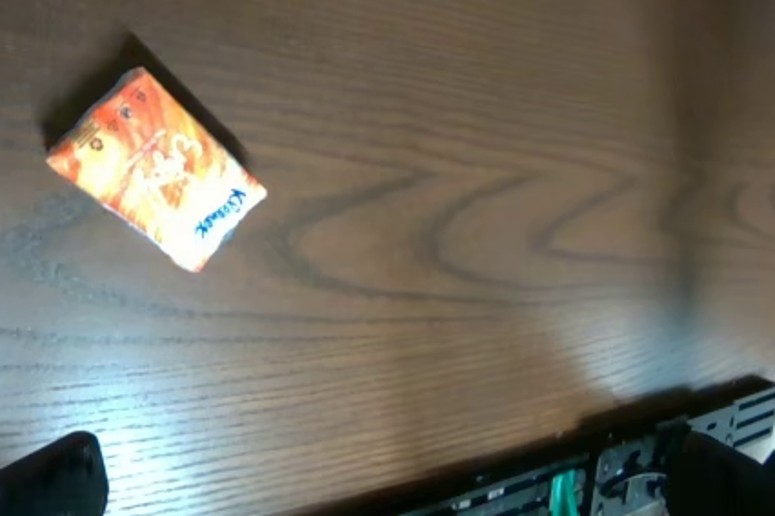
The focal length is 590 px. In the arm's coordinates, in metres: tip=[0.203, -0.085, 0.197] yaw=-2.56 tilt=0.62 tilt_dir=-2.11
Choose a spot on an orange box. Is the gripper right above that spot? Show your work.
Orange box: at (139, 155)
Spot straight below the gripper: (131, 253)
Error right in the image ≈ 0.000 m
Error up in the image ≈ 0.045 m
Image right, in the arm's axes = (cos(yaw), sin(yaw)) = (cos(-2.56), sin(-2.56)) = (-0.836, -0.549)
Image up, in the arm's axes = (-sin(yaw), cos(yaw)) = (0.549, -0.836)
Move = error right · image right + error up · image up = 0.000 · (-0.836, -0.549) + 0.045 · (0.549, -0.836) = (0.025, -0.038) m
New position = tip + move = (0.203, -0.085) + (0.025, -0.038) = (0.228, -0.123) m
Length of the move = √(0.025² + (-0.038)²) = 0.045 m
Lined up (within 0.02 m)? 0.045 ≥ 0.02, so no
